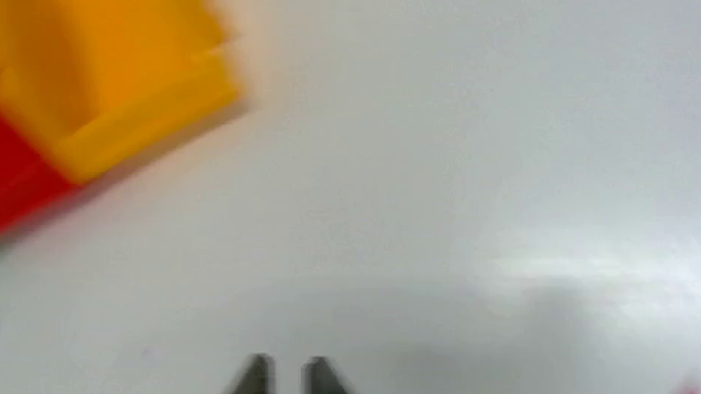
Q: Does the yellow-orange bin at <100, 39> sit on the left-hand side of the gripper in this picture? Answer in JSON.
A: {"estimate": true}
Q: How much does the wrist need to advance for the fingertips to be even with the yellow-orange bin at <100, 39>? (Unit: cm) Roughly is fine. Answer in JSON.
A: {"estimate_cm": 31}
